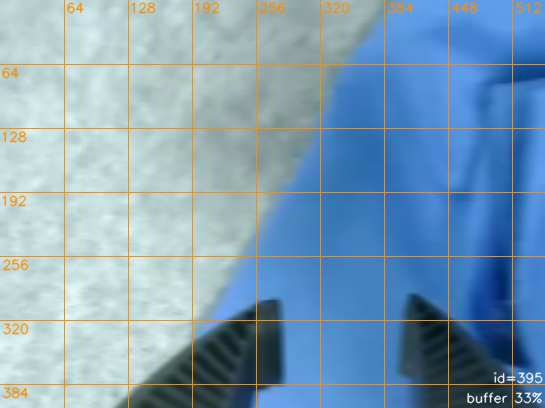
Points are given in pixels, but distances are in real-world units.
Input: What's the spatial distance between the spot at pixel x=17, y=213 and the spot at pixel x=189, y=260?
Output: 8.1 cm
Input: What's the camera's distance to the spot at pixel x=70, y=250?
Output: 23.8 cm
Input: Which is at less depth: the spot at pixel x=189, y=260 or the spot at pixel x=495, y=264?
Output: the spot at pixel x=495, y=264
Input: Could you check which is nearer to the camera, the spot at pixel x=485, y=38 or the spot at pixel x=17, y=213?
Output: the spot at pixel x=485, y=38
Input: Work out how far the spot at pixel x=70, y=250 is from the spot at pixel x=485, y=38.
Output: 18.0 cm
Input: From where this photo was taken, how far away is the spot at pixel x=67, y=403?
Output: 23.7 cm
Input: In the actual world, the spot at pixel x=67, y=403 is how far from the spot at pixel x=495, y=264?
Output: 18.2 cm
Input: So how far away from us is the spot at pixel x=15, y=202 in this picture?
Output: 24.6 cm
